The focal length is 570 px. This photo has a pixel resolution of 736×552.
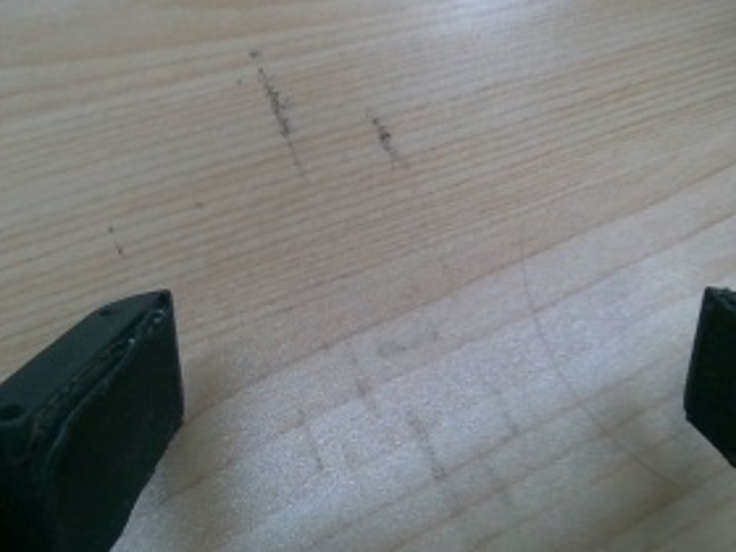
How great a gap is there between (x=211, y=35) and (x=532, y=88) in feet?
0.27

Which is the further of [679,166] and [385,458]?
[679,166]

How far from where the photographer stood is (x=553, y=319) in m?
0.11

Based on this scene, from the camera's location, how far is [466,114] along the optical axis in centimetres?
13.8

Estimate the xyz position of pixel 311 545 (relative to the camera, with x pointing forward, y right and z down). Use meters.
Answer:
(0.096, -0.010, 0.046)

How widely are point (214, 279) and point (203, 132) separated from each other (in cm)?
3.9

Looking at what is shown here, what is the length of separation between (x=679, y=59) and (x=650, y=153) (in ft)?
0.11

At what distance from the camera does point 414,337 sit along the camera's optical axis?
11.2cm

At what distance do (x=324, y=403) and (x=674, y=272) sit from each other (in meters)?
0.08

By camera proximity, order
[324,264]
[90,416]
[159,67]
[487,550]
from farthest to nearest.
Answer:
[159,67]
[324,264]
[487,550]
[90,416]

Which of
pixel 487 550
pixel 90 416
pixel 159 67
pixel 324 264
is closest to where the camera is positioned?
pixel 90 416

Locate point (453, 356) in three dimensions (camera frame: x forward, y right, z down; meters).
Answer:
(0.111, 0.017, 0.016)

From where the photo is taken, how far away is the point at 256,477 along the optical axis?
101mm

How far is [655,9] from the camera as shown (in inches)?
6.11

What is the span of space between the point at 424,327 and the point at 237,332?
1.45 inches

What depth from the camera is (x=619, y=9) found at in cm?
15.5

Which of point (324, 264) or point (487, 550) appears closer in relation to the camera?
point (487, 550)

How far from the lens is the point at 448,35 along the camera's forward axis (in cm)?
15.0

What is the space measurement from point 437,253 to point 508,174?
2.7cm

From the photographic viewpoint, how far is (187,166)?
0.13 meters

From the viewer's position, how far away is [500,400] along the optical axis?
0.11m

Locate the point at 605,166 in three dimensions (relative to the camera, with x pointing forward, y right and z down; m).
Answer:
(0.131, 0.055, -0.025)
